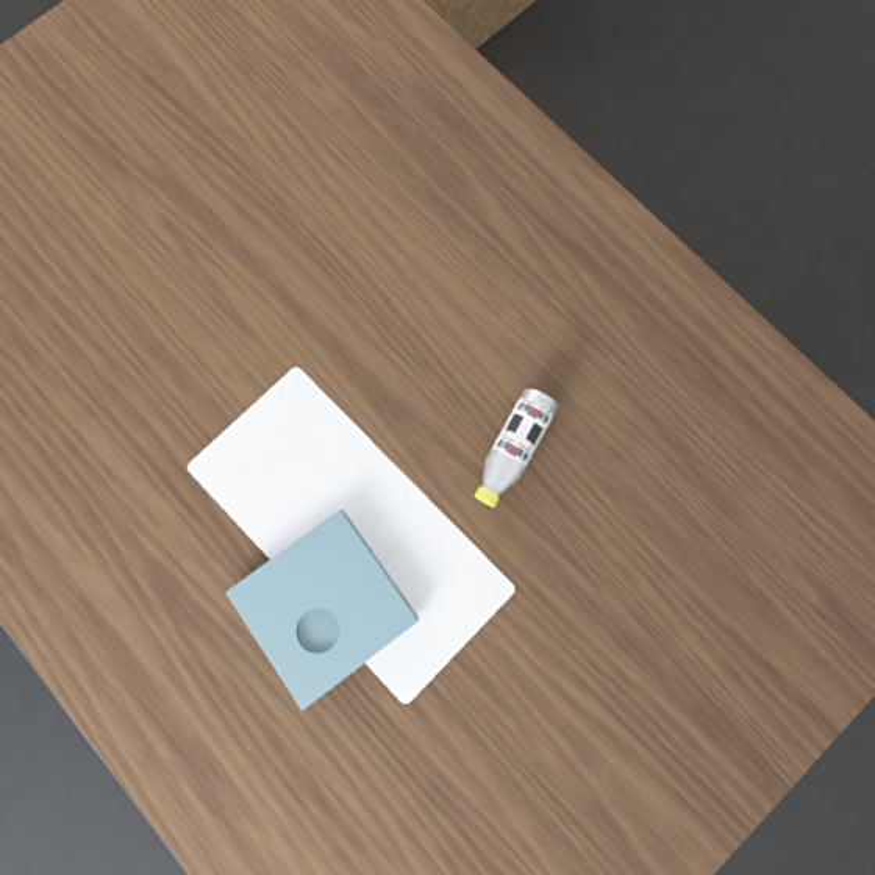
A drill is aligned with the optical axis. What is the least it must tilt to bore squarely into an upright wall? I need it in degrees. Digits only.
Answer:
80
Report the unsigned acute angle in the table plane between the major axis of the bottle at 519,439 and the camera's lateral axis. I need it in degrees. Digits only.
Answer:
60
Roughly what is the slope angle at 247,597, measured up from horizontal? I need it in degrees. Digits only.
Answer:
0
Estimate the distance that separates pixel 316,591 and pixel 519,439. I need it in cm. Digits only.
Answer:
32
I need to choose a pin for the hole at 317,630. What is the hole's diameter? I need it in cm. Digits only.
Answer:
5
